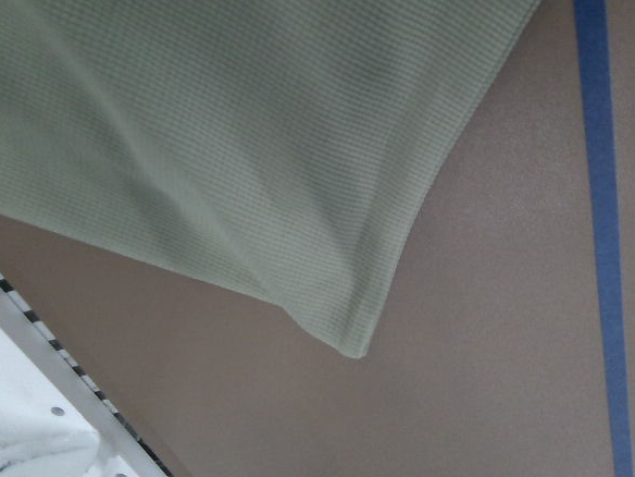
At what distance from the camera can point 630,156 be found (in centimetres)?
18.6

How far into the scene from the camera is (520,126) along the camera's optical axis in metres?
0.182

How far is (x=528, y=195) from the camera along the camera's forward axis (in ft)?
0.646

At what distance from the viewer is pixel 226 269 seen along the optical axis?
212 mm

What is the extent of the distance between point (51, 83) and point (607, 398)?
28.7 centimetres

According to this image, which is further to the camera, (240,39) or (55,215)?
(55,215)

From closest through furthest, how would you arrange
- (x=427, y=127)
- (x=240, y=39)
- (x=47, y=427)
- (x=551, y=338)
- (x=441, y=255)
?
1. (x=240, y=39)
2. (x=427, y=127)
3. (x=441, y=255)
4. (x=551, y=338)
5. (x=47, y=427)

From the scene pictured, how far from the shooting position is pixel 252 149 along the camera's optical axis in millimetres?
177

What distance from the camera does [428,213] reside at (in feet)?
0.666

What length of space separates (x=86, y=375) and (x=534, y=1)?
256mm

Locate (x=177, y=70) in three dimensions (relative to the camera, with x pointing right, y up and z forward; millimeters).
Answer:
(-45, 55, 164)

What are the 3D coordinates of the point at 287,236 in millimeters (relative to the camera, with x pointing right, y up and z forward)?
(-12, 1, 195)

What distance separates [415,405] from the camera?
0.264 m

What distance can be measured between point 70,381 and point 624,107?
268 millimetres

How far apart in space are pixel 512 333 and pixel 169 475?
0.213 metres

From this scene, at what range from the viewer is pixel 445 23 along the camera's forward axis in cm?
16.4

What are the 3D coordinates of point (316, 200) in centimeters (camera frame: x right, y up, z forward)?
(0.0, 1.4, 19.0)

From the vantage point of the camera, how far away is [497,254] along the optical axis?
0.212m

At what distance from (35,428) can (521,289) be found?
0.810 ft

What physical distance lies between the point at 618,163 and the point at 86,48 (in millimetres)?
192

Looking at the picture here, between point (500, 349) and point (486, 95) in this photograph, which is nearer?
point (486, 95)

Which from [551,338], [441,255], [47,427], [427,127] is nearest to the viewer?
[427,127]
